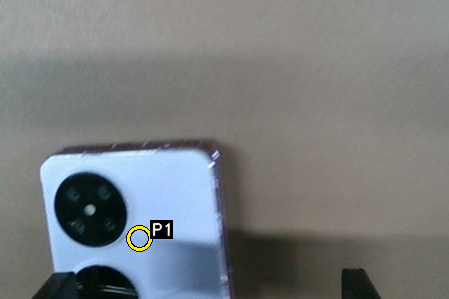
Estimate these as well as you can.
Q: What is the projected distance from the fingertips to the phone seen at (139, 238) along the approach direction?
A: 8 mm.
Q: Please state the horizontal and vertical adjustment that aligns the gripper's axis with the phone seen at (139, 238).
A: 27 mm left, then 12 mm up.
